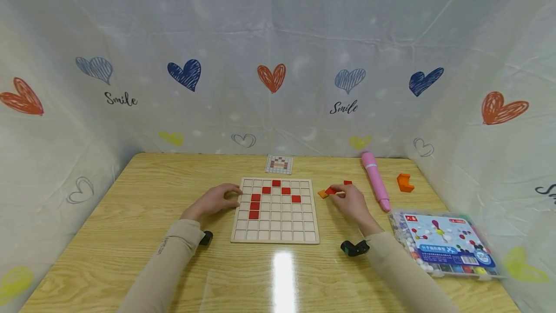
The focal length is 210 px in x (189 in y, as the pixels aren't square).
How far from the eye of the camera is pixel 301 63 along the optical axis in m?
0.49

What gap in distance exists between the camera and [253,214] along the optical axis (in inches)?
22.06

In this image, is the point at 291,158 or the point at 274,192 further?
the point at 291,158

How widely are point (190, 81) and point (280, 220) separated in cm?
46.0

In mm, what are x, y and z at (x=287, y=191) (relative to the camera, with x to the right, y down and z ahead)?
(20, 119, 620)

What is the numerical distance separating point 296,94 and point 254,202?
351 millimetres

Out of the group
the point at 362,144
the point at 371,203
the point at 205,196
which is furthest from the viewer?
the point at 362,144

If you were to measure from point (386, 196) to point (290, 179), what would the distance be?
0.28 metres

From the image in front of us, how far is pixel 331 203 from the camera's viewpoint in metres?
0.60

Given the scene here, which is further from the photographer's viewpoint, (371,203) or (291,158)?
(291,158)

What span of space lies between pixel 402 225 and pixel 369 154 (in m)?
0.27

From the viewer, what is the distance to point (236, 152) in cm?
72.7

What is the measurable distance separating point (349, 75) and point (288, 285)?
563 millimetres

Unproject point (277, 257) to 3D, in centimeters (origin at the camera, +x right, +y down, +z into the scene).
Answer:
(-0.7, 26.4, 48.4)

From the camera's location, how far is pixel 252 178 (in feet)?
2.15

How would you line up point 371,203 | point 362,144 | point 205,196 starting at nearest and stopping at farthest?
point 205,196 < point 371,203 < point 362,144

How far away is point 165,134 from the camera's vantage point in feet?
2.15

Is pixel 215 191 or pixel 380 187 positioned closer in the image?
pixel 215 191

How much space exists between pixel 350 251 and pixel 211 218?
0.36 m

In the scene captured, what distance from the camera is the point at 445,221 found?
0.53m

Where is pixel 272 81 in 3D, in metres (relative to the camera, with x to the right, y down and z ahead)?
(-0.021, -0.209, 0.523)

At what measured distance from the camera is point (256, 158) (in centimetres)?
72.2

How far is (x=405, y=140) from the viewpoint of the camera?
0.70 meters
